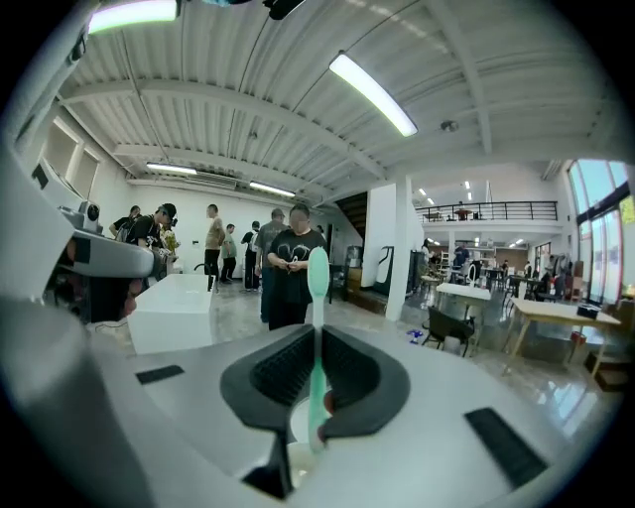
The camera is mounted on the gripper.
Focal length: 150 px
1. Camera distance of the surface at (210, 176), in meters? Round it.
Approx. 2.89 meters.
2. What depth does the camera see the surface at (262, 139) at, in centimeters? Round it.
Approx. 200 centimeters.
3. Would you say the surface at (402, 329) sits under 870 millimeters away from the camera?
No.
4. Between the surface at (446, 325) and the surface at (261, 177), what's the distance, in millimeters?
Approx. 3939 millimeters.
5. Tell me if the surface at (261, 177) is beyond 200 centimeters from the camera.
Yes.
